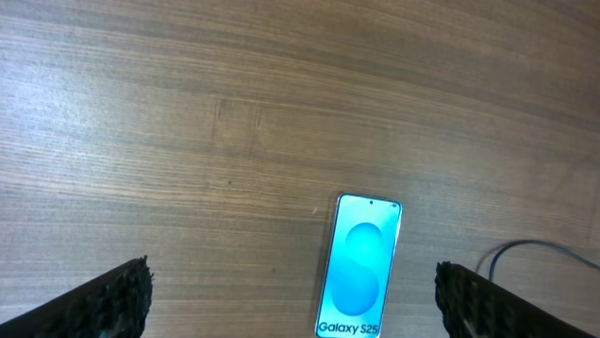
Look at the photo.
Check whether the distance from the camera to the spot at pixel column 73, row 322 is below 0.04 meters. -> No
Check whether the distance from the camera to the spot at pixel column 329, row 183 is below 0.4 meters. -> Yes
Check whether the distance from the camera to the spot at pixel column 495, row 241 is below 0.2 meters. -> No
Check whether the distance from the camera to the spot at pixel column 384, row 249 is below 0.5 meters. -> Yes
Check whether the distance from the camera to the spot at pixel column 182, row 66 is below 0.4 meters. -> Yes
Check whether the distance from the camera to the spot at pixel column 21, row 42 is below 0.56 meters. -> Yes
